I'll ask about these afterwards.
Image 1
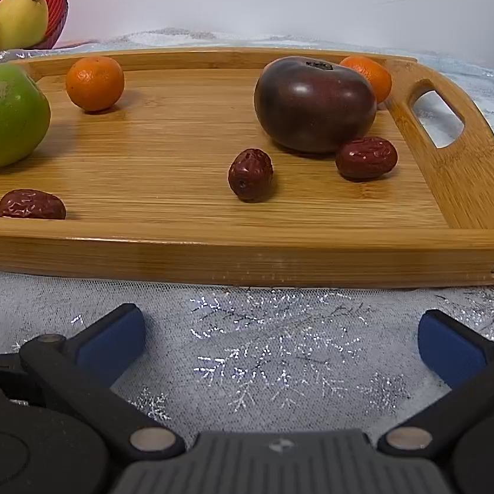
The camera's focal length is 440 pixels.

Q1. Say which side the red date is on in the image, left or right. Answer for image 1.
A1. Right.

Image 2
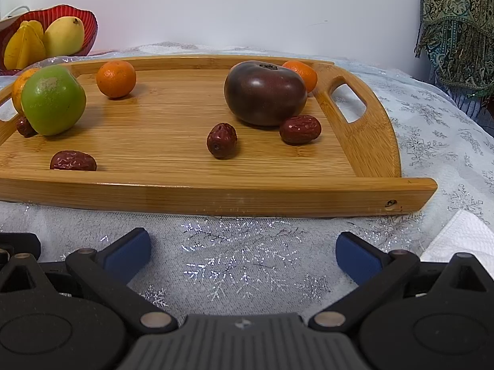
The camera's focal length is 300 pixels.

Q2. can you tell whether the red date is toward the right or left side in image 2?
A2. Left.

